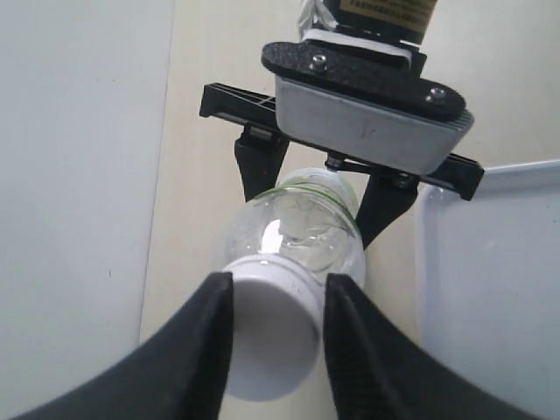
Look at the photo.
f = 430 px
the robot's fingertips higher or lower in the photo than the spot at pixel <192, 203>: lower
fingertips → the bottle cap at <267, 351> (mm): 14
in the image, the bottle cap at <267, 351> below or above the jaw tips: below
